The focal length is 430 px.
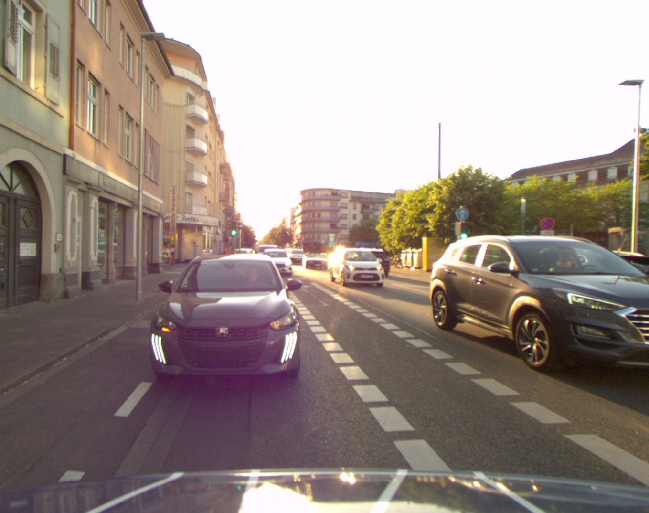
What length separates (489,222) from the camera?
100.0ft

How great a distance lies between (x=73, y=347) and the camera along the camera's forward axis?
620cm

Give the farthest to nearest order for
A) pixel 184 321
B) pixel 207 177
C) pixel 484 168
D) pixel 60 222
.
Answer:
pixel 207 177
pixel 484 168
pixel 60 222
pixel 184 321

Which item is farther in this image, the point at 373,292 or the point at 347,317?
the point at 373,292

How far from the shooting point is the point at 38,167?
9.28 m

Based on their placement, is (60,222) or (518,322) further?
(60,222)

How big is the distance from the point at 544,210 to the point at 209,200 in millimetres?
51023

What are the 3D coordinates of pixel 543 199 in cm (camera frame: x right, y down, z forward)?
(3308, -892, 7398)

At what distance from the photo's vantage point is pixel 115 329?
7.82 m

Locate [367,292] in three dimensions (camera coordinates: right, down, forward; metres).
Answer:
(1.41, 1.27, 16.13)

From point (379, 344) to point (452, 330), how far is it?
132cm

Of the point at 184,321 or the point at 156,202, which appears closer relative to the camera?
the point at 184,321

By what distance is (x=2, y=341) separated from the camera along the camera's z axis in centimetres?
623

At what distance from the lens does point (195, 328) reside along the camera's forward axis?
14.4ft

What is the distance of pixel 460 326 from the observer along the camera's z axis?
7.53 m

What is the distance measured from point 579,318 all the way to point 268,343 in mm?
3393

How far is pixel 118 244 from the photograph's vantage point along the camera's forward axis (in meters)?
17.1

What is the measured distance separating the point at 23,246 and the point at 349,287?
1195cm

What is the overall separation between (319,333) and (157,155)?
54.1 feet

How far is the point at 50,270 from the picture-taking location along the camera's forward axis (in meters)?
9.98

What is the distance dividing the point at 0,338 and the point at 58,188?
17.0 ft

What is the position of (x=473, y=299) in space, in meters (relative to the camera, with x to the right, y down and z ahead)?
(2.17, 0.64, 7.00)

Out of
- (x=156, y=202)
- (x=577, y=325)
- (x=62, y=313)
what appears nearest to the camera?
(x=577, y=325)
